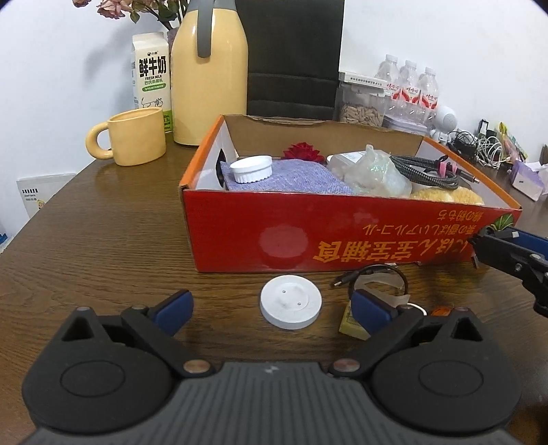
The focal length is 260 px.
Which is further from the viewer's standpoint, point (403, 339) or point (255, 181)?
point (255, 181)

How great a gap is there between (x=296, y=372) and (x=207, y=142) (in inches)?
7.92

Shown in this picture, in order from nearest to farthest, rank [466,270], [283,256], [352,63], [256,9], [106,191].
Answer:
1. [283,256]
2. [466,270]
3. [106,191]
4. [256,9]
5. [352,63]

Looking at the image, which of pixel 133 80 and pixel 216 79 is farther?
pixel 133 80

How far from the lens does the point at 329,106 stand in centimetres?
50.4

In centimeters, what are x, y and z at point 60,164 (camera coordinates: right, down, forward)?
(-76.2, -23.1, 66.1)

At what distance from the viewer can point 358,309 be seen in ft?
0.406

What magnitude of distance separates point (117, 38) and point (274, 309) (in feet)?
2.548

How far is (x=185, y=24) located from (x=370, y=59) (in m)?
0.471

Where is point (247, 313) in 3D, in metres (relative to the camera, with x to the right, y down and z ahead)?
(-0.017, 0.056, 0.162)

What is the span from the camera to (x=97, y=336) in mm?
65

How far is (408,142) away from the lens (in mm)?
358

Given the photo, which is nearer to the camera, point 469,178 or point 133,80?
point 469,178

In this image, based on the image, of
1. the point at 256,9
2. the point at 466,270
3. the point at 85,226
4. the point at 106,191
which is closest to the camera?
the point at 466,270

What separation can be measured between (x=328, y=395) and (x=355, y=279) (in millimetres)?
143

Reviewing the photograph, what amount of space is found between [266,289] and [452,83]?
81.6 centimetres

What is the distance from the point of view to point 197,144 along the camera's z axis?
1.354 ft

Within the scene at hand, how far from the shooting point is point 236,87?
0.384 m

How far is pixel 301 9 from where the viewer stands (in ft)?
1.252

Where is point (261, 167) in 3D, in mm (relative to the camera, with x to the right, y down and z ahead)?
(-10, -56, 229)

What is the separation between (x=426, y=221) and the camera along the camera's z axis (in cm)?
16.7

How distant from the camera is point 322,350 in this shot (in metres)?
0.142

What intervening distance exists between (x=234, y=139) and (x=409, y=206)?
0.864ft
